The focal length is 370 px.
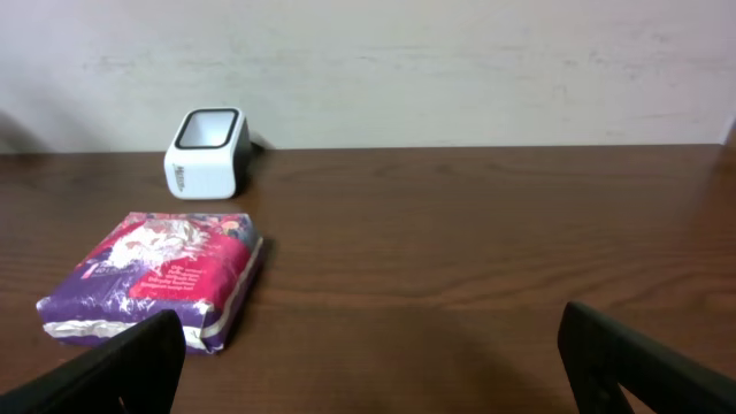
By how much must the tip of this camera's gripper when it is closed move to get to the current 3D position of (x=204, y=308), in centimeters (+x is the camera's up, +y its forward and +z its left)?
(-3.6, 15.9, 11.0)

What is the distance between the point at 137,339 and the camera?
0.265 ft

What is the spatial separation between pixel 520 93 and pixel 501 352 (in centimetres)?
41.2

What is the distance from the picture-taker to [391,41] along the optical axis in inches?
20.50

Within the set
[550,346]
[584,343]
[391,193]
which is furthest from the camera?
[391,193]

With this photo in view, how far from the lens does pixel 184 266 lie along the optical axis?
0.277 metres

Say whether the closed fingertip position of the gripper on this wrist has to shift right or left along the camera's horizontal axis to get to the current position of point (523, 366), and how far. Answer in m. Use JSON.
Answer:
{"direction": "right", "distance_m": 0.114}

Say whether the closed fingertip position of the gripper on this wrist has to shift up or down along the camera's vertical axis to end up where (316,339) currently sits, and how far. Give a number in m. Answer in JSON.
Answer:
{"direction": "down", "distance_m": 0.070}

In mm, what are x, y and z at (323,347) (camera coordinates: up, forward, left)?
(-109, 285, 31)

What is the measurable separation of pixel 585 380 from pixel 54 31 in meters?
0.722

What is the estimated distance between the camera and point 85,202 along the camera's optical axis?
19.10 inches

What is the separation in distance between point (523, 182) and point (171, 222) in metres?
0.419

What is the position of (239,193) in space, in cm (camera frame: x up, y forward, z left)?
(1.5, 49.3, 16.5)

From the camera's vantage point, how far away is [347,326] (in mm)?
301

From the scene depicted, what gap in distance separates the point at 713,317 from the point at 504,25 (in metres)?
0.405

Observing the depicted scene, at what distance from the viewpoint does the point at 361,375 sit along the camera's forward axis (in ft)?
0.866

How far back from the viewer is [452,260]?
1.199ft

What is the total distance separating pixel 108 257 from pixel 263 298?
0.127 meters

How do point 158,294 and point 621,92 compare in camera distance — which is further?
point 621,92

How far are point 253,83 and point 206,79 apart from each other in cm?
7.1

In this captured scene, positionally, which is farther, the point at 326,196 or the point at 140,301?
the point at 326,196

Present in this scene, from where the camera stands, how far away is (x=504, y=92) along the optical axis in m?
0.554

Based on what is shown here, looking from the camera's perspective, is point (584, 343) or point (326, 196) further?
point (326, 196)

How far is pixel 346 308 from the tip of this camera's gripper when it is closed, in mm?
229

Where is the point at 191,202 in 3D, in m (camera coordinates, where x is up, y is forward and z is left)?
(0.003, 0.476, 0.221)

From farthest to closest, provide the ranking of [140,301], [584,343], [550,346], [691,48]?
[691,48], [550,346], [140,301], [584,343]

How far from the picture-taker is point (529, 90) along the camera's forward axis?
0.551 m
